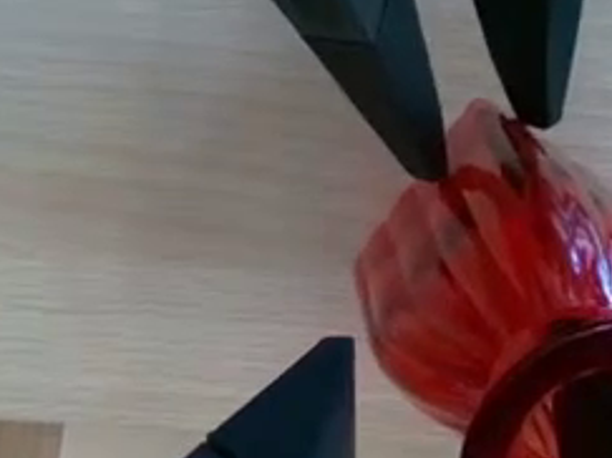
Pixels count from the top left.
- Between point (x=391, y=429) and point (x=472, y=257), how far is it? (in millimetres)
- Roughly 86 millimetres in a straight line.
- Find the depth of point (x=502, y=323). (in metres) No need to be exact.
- 0.13 metres.
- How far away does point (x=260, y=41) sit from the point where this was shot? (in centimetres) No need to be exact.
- Close to 22 centimetres.
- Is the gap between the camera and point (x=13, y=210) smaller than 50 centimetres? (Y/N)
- Y
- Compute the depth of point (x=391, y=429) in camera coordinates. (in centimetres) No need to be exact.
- Roughly 21 centimetres.
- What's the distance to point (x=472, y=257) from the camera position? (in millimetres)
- About 139 millimetres.
